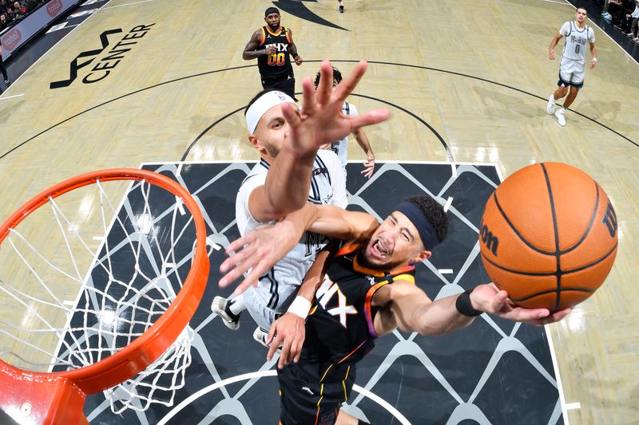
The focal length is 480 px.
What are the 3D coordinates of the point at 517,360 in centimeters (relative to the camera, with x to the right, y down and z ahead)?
(163, 122, 393)

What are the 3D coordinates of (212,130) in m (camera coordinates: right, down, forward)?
(-1.50, -1.16, 6.69)

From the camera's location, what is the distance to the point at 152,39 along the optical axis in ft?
32.0

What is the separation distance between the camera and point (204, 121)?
6938 mm

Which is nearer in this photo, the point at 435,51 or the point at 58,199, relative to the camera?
the point at 58,199

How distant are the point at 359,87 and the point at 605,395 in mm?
5449

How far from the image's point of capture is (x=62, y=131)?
7.03m

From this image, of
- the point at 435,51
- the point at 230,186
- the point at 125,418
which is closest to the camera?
the point at 125,418

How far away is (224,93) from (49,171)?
2.82 meters

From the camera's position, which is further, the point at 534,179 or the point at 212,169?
the point at 212,169

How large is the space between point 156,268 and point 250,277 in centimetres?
313

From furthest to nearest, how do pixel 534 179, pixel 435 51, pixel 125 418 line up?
1. pixel 435 51
2. pixel 125 418
3. pixel 534 179

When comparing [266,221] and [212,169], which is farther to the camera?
[212,169]

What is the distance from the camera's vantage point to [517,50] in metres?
8.77

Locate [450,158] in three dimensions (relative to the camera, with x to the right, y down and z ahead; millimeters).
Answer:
(1661, -691, 6043)

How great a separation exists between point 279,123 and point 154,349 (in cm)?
131

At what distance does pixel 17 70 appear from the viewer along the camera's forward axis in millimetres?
9148

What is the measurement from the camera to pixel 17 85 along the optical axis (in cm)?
853

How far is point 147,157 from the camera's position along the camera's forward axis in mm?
6246

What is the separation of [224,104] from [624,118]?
5912 millimetres

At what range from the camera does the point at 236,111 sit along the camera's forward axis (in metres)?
7.12

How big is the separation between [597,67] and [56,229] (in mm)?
8855

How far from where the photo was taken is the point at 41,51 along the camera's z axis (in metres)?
9.79
